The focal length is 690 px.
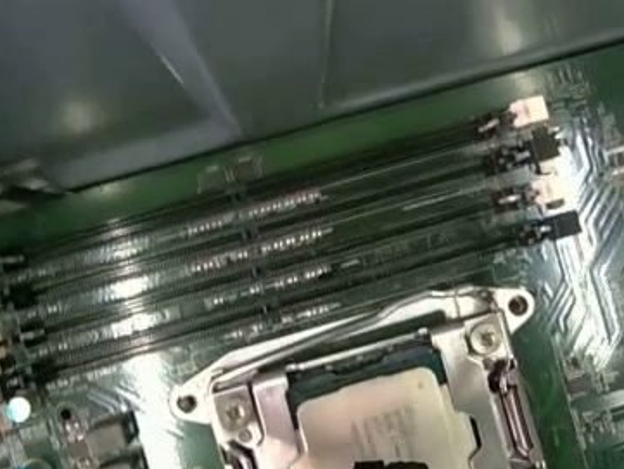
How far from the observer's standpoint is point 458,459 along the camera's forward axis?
18.1 centimetres

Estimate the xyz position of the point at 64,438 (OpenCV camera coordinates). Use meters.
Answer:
(-0.066, 0.055, 0.187)

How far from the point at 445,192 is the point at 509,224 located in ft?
0.064

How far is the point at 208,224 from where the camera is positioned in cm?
18.7

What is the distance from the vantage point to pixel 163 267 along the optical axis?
187 millimetres

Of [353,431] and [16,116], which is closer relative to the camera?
[16,116]

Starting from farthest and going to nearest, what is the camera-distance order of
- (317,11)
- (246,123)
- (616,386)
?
(616,386)
(246,123)
(317,11)

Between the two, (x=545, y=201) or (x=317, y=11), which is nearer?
(x=317, y=11)

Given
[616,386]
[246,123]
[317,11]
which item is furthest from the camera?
[616,386]

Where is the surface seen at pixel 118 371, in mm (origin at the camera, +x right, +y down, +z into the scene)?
(-52, 37, 187)

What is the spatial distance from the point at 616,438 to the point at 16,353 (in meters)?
0.162

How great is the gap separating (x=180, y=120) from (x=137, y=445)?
0.090 metres

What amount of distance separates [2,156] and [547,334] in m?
0.144

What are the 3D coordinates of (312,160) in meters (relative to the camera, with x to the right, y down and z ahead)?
(0.000, -0.020, 0.187)

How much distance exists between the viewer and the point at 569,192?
17.5 cm

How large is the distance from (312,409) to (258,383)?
0.62 inches

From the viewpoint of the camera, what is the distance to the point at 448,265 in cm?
18.7

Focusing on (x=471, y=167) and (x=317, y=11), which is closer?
(x=317, y=11)

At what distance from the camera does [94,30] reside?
0.290ft

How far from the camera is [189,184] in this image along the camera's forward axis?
0.187 metres

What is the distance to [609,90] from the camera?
190mm

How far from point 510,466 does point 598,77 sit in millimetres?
111

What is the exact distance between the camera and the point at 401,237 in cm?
18.7
